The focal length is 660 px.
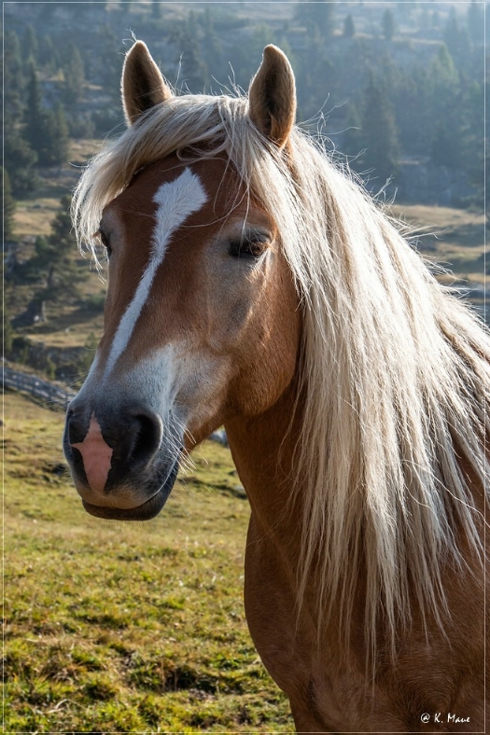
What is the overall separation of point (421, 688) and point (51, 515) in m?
13.4

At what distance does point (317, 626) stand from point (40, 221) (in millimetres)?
78722

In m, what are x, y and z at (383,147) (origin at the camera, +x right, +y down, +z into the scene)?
(16.37, -26.05, 78.71)

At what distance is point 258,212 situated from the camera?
96.7 inches

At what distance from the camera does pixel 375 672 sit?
260 centimetres

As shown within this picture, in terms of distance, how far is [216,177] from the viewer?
8.21 ft

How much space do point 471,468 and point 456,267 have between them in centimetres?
7169

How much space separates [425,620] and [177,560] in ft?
22.3

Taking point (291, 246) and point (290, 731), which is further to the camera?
point (290, 731)

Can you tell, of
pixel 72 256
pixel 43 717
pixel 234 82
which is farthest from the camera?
pixel 72 256

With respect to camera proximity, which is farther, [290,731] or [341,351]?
[290,731]

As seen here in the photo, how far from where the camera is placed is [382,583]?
2.60 m

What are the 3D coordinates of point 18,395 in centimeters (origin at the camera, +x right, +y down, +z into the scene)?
(-1224, 154, 3583)

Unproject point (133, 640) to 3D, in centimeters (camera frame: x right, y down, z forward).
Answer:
(-95, 232, 565)

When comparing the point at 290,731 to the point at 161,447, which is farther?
the point at 290,731

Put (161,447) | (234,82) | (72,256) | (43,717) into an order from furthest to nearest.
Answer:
(72,256), (43,717), (234,82), (161,447)

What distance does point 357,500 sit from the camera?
267 centimetres

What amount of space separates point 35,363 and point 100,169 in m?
50.9

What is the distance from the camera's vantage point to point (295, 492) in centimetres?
273

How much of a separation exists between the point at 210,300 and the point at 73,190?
1.47 m

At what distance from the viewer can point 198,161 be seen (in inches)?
100

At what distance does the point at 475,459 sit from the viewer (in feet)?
9.07

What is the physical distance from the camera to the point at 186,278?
2273mm
